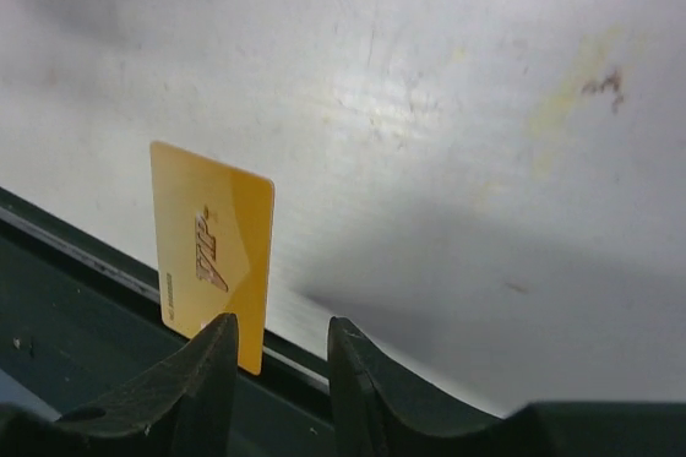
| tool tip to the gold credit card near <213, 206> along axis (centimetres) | 4 |
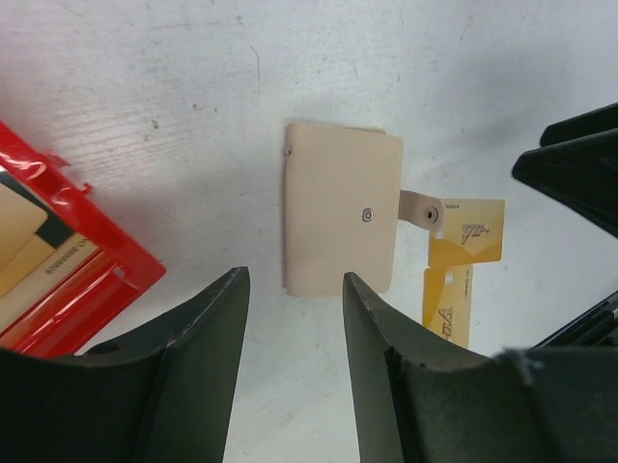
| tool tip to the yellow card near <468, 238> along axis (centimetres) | 12 |
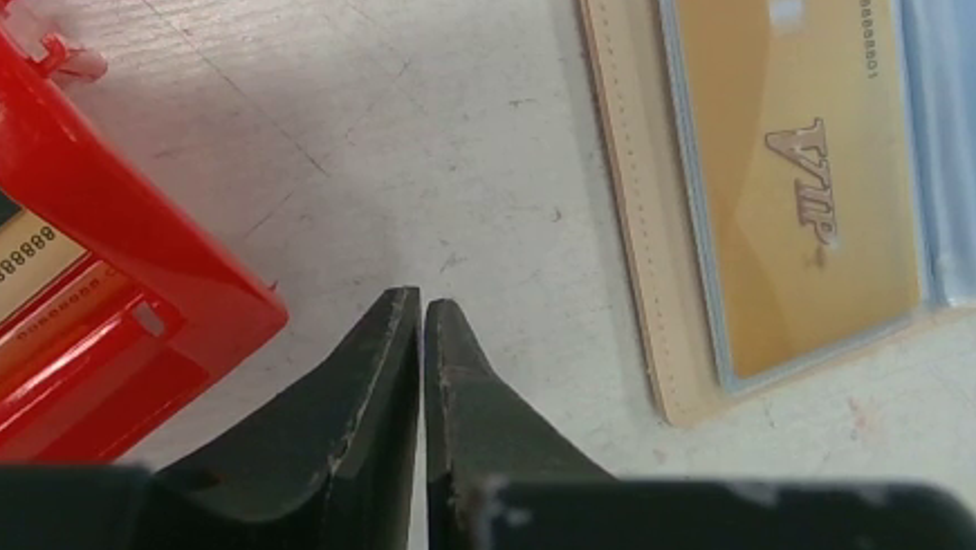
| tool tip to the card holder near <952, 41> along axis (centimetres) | 7 |
